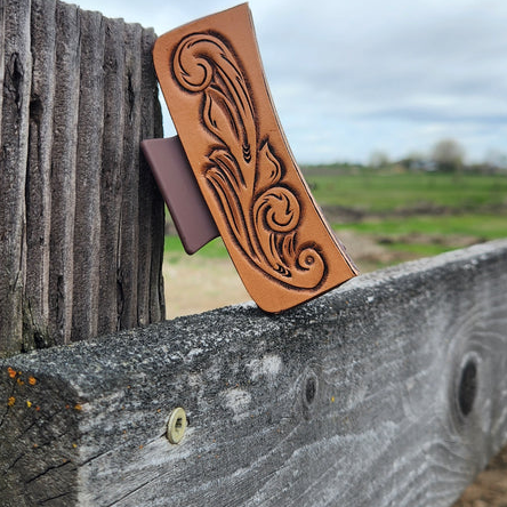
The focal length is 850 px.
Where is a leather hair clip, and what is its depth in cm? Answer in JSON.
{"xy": [238, 166], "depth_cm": 28.3}
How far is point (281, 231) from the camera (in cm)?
28.6
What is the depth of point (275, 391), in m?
0.28
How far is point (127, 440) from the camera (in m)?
0.23
